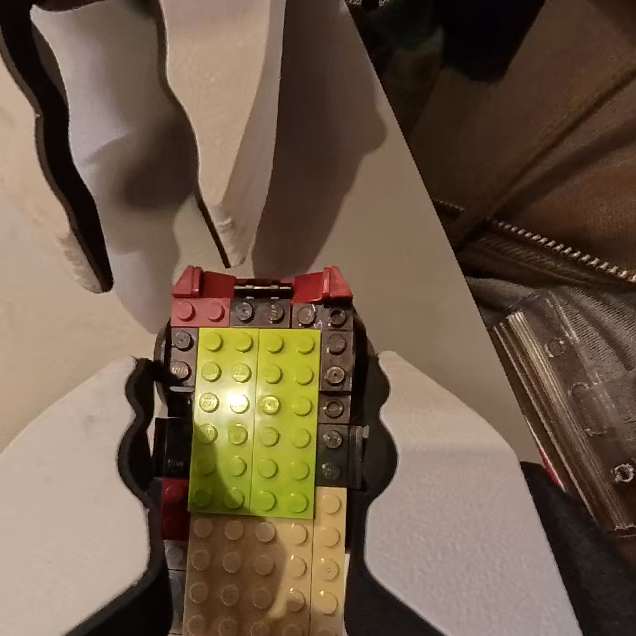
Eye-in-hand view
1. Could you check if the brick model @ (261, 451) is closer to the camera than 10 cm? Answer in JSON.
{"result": false}
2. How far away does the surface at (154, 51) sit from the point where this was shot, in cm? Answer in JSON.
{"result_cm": 18.7}
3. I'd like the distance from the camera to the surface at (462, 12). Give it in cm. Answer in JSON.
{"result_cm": 19.6}
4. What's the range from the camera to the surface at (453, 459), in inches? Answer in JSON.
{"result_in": 3.6}
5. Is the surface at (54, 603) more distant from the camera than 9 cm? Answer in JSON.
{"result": false}
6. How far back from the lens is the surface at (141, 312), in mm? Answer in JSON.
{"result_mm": 164}
